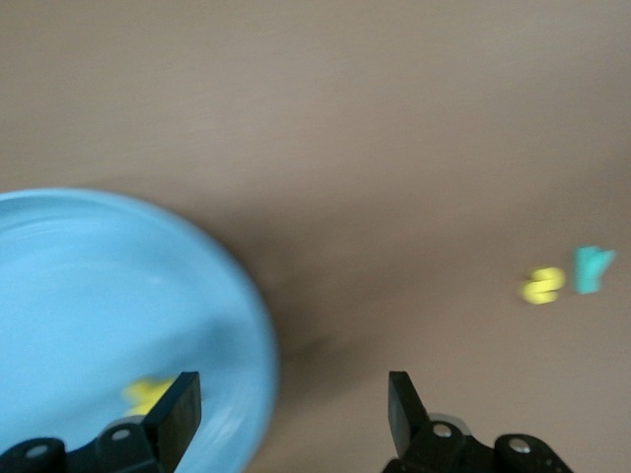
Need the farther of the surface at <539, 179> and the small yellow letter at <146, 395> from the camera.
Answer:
My answer is the surface at <539, 179>.
